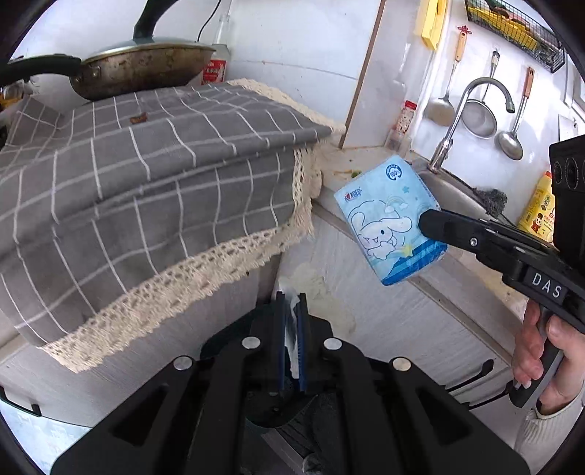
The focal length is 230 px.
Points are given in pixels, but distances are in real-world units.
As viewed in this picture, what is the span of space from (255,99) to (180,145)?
15.6 centimetres

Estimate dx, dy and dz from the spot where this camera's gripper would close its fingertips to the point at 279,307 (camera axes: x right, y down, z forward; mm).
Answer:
(-5, -3, -25)

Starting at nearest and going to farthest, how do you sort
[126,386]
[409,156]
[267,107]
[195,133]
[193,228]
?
[195,133] < [193,228] < [267,107] < [126,386] < [409,156]

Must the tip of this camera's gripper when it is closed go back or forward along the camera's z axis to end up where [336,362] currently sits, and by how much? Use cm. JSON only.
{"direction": "back", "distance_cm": 6.1}

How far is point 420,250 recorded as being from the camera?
0.425 feet

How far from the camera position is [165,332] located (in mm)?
265

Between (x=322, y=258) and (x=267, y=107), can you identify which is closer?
(x=267, y=107)

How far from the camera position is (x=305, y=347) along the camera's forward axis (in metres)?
0.077

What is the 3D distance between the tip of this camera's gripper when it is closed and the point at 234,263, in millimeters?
89

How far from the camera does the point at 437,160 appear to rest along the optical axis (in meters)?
0.475

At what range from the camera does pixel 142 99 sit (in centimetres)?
21.0

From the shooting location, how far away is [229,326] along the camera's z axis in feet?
1.360

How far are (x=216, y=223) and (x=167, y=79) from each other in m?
0.283

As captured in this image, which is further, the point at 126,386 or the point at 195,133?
the point at 126,386

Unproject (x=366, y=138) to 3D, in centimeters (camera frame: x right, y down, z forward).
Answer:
(16.5, -22.4, 43.1)

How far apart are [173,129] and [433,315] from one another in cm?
35.7

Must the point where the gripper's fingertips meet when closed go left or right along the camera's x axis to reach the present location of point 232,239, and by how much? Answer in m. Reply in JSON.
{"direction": "left", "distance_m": 0.052}

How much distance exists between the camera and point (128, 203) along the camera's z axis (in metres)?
0.114

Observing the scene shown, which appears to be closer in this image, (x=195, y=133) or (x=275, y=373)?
(x=275, y=373)

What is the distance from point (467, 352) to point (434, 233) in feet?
0.844

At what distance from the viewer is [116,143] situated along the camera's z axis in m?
0.111

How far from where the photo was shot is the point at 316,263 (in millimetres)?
366

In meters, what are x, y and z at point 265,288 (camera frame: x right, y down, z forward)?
(-0.051, 0.095, 0.454)

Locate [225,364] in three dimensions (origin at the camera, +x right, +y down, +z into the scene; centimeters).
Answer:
(-2.2, 4.2, 6.7)

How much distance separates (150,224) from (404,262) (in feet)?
0.569

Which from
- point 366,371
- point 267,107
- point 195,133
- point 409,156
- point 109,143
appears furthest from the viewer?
point 409,156
